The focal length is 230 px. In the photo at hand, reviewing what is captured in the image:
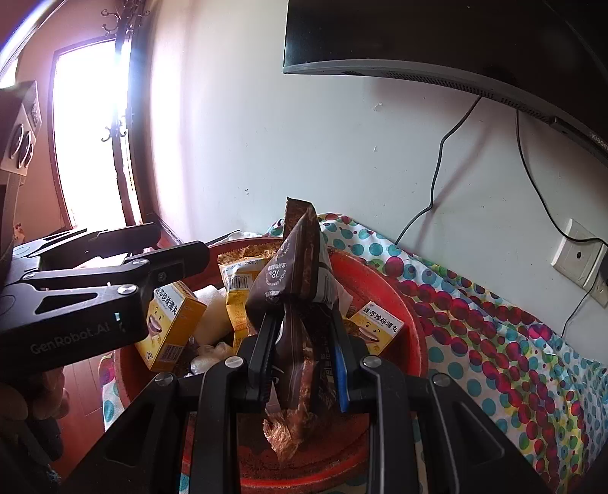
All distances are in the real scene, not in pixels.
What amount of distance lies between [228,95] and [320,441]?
0.808 meters

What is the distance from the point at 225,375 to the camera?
2.67 inches

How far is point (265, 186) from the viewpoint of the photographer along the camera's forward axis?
60.4 cm

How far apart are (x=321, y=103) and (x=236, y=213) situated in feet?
1.546

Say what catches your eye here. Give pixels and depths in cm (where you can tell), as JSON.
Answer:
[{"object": "brown snack packet", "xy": [300, 266], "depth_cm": 10.1}, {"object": "wall socket", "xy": [578, 258]}, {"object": "round red basin", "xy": [399, 296], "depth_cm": 26.2}, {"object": "spotted cloth", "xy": [494, 342], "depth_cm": 24.1}, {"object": "yellow snack packet", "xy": [239, 281], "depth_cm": 21.8}]

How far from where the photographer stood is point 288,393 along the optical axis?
8.2 cm

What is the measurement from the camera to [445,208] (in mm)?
324

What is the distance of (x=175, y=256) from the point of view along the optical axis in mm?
106

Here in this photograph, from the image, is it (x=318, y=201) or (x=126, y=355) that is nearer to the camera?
(x=126, y=355)

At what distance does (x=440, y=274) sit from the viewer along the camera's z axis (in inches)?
13.45

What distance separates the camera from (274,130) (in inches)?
19.84

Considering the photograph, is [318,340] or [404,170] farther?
[404,170]

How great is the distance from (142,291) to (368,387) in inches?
3.47

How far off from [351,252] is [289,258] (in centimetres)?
30.8

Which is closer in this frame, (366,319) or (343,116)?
(366,319)

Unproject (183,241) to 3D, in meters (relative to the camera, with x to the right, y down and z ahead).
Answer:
(-0.738, -0.105, 1.307)

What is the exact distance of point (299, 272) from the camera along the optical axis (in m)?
0.100

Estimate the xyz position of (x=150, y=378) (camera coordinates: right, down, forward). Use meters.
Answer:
(-0.158, 0.124, 0.181)
